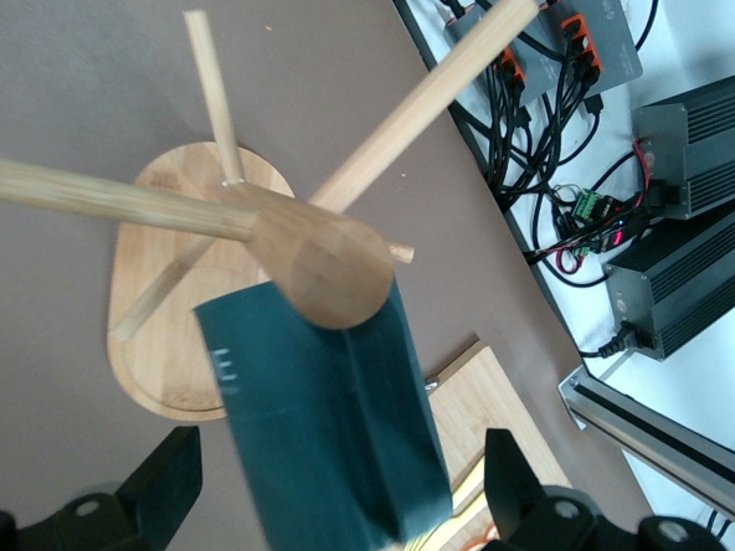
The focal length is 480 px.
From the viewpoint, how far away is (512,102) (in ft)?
1.254

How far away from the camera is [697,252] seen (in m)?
0.509

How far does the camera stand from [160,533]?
124 millimetres

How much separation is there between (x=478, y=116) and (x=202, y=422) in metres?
0.361

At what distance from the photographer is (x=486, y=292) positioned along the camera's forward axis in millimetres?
480

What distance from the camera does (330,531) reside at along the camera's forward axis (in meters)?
0.139

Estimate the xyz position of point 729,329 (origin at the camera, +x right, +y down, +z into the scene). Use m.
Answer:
(0.508, 0.076, 0.664)

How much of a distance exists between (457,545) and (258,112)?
0.480 m

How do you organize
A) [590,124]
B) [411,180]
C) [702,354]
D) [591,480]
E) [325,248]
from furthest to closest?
1. [702,354]
2. [591,480]
3. [590,124]
4. [411,180]
5. [325,248]

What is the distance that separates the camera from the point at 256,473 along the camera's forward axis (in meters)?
0.151

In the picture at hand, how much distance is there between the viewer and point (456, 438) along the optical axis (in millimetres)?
486

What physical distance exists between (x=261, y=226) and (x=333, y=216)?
0.110 ft

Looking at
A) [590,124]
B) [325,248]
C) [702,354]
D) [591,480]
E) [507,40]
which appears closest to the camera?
[325,248]

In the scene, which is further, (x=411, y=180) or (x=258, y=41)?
(x=411, y=180)

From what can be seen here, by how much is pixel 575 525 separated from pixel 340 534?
6.8 centimetres

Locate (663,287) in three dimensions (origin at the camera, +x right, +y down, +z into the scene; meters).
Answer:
(0.313, 0.012, 0.502)

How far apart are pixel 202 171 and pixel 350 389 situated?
26.2cm

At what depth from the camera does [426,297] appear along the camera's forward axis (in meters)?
0.455

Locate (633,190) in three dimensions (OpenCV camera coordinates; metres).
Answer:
(0.296, -0.095, 0.529)

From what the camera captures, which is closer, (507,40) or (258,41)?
(507,40)

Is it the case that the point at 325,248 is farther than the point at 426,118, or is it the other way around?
the point at 426,118

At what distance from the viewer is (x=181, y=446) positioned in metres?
0.138

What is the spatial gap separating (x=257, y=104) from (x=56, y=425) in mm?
281
